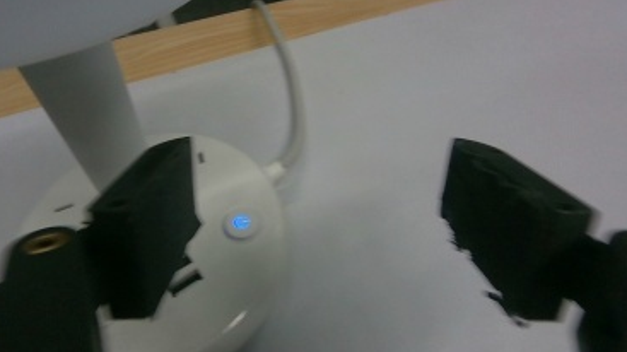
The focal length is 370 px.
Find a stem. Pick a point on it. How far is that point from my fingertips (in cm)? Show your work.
Where the fingertips would meet: at (317, 173), depth: about 11.4 cm
Stem: at (87, 120), depth: about 10.3 cm
Forward = object depth - fingertip depth = 10.3 - 11.4 = -1.1 cm
Right of the fingertips: about -6.5 cm
Down from the fingertips: about -1.5 cm
Distance = sqrt(forward^2 + right^2 + down^2) = sqrt((-1.1)^2 + (-6.5)^2 + (-1.5)^2) = 6.8 cm
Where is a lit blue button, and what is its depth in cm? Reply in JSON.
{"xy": [238, 222], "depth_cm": 16.5}
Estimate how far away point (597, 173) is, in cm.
22.7
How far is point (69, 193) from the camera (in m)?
0.171
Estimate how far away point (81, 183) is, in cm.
17.5
